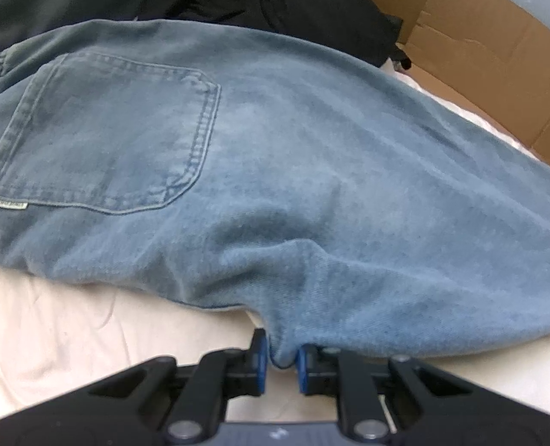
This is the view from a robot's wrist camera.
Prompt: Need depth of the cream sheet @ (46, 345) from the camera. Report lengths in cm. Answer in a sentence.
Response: Relative to the camera, the cream sheet @ (46, 345) sits at a depth of 13.3 cm.

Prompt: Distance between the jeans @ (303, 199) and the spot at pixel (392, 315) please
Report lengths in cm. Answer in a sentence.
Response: Between the jeans @ (303, 199) and the spot at pixel (392, 315), the distance is 8.2 cm.

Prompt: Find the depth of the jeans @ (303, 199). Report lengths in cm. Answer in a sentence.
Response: In camera coordinates, the jeans @ (303, 199) has a depth of 18.4 cm.

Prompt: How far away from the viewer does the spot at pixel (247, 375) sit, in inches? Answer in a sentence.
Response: From the lens, the spot at pixel (247, 375) is about 3.5 in away.

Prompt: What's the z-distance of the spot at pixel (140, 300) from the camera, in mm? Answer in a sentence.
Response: From the viewpoint of this photo, the spot at pixel (140, 300) is 158 mm away.

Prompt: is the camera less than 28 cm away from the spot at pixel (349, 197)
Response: Yes

